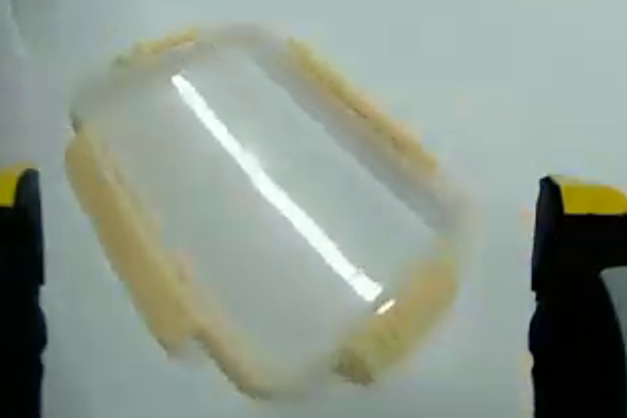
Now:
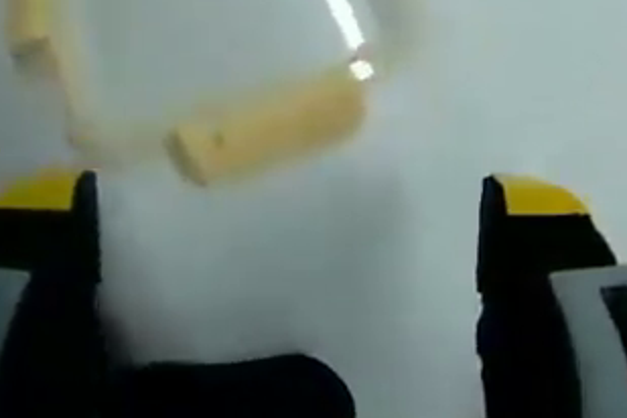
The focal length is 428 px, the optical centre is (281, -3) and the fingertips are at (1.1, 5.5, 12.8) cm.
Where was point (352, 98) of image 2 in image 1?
[446, 272]
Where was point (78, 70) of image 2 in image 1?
[235, 339]
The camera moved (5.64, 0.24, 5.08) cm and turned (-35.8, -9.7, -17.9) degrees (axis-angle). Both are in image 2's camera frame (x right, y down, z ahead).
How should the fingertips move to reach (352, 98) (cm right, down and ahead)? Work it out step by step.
In image 1: (446, 272)
Lens distortion: significant, but it mostly cancels in the depth
Corrected for the turn = (446, 272) rotated by (35.8, 9.7, 17.9) degrees = (451, 25)
Shift in x = 451 - 352 = 99 px
Pixels from centre = 451 - 281 = 170 px
Depth = (focal length * move right - pixels from centre * move ahead) / shift = (428 * 5.64 - 170 * 5.08) / 99 = (2413.92 - 863.6) / 99 = 1550.32 / 99 = 15.7 cm
Right of the camera = (x - centre x) * depth / focal length = (352 - 281) * 15.7 / 428 = 2.6 cm
Down from the camera = (y - centre y) * depth / focal length = (98 - (-3)) * 15.7 / 428 = 3.7 cm
Offset = (right, down, depth) - fingertips = (2.6, 3.7, 15.7) - (1.1, 5.5, 12.8) = (1.5, -1.8, 2.9) cm
If I closed now, would that point be between the fingertips? no
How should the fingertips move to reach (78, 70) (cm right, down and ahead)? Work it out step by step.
In image 1: (235, 339)
Lens distortion: too large to triangulate
Depth by eye: about 14.3 cm
Right of the camera: about -7.5 cm
Down from the camera: about 2.7 cm
Offset = (right, down, depth) - fingertips = (-7.5, 2.7, 14.3) - (1.1, 5.5, 12.8) = (-8.6, -2.8, 1.5) cm
If I closed now, would that point be between the fingertips? no
